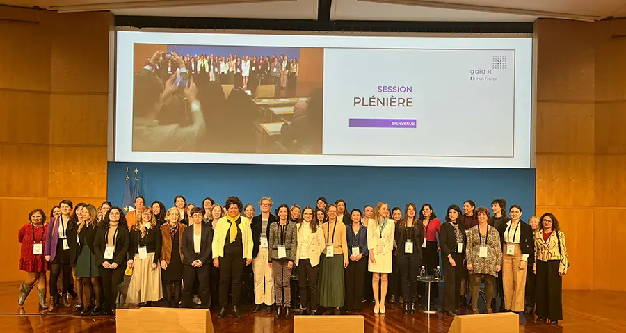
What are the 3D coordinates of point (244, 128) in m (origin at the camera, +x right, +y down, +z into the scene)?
(-1.07, -0.60, 7.90)

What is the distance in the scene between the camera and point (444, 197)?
324 inches

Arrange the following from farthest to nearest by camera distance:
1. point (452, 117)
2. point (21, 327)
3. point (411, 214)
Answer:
point (452, 117)
point (411, 214)
point (21, 327)

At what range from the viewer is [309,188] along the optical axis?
8.28 meters

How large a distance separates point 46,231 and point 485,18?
22.8ft

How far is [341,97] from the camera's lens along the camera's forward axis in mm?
7855

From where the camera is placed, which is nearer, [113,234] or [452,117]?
[113,234]

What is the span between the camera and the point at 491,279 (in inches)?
235

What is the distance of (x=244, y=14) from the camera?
7.97m

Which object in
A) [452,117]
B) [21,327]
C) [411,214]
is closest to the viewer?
[21,327]

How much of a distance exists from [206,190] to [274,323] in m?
3.26

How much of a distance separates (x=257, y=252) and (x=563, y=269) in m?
3.51

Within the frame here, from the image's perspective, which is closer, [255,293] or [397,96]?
[255,293]

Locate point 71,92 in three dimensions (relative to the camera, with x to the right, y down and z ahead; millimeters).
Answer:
(-3804, -1175, 7973)

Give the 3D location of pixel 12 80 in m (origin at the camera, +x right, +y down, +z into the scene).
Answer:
(-4.69, -1.35, 7.88)

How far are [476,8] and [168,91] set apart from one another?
484 centimetres

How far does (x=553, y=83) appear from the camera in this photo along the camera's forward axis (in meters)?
7.98

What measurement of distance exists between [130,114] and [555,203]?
6846 mm

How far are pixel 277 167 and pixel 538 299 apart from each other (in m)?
4.26

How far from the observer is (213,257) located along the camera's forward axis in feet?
19.1

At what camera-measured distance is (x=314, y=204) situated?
8328 millimetres

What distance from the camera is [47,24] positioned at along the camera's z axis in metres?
7.97

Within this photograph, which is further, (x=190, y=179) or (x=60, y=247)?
(x=190, y=179)
